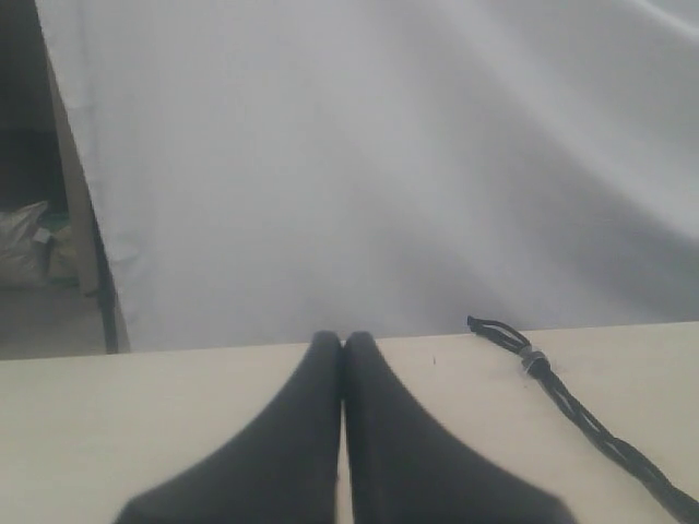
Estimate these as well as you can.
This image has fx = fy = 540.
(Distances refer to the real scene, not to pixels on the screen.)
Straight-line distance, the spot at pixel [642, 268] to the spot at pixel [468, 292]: 28.2 cm.
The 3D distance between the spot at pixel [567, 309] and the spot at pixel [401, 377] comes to 40.3 cm.
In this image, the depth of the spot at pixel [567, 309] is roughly 88.6 cm.
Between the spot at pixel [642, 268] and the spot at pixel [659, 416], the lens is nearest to the spot at pixel [659, 416].
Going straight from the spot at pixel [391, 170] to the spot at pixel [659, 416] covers 44.8 cm.
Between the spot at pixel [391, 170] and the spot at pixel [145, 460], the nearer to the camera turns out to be the spot at pixel [145, 460].
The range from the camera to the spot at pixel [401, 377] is 61.8 cm.
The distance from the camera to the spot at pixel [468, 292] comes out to 86.3 cm.
